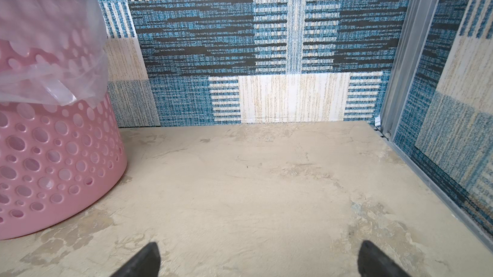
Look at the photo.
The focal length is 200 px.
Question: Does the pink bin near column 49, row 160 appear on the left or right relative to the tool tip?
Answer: Measured against the claw, the pink bin near column 49, row 160 lies left.

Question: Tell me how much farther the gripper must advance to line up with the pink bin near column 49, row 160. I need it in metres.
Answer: Looking down the gripper's axis, the fingertips are behind the pink bin near column 49, row 160 by 0.143 meters.

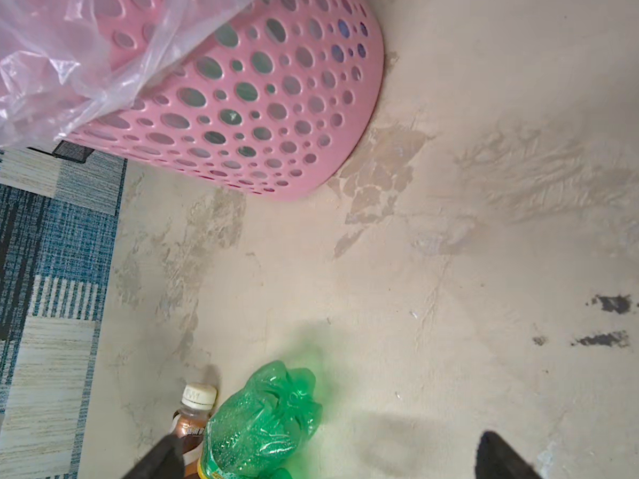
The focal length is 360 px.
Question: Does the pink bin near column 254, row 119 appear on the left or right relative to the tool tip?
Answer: Measured against the claw, the pink bin near column 254, row 119 lies left.

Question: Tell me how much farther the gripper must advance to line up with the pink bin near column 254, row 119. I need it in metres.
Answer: Looking down the gripper's axis, the fingertips are behind the pink bin near column 254, row 119 by 0.194 meters.

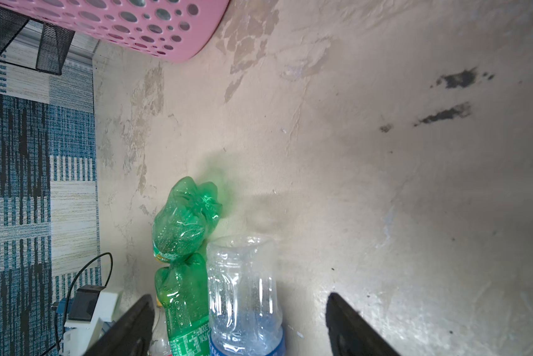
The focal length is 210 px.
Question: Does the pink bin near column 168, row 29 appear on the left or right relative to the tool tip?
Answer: Measured against the claw, the pink bin near column 168, row 29 lies left.

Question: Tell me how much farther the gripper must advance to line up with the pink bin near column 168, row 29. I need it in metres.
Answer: Looking down the gripper's axis, the fingertips are behind the pink bin near column 168, row 29 by 0.209 meters.

